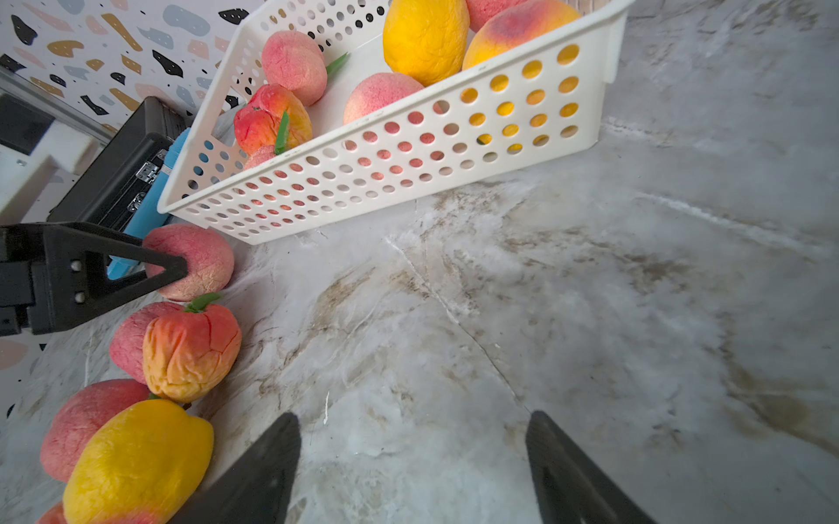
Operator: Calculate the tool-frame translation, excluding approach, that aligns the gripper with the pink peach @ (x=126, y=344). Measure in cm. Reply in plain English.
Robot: To center the pink peach @ (x=126, y=344) on the tool axis, the gripper moves 22.6 centimetres left and 7.0 centimetres down.
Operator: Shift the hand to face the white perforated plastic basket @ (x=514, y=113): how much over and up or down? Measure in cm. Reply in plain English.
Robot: 5.1 centimetres right and 8.3 centimetres up in the end effector's frame.
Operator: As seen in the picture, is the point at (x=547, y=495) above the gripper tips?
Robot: No.
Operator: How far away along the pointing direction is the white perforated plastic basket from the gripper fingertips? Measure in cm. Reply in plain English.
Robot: Roughly 10.6 centimetres ahead of the tips.
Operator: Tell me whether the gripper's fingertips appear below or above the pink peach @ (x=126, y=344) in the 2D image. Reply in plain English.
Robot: In the 2D image, the gripper's fingertips are below the pink peach @ (x=126, y=344).
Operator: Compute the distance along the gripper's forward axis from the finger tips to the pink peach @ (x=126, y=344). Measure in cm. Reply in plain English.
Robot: 11.4 centimetres.
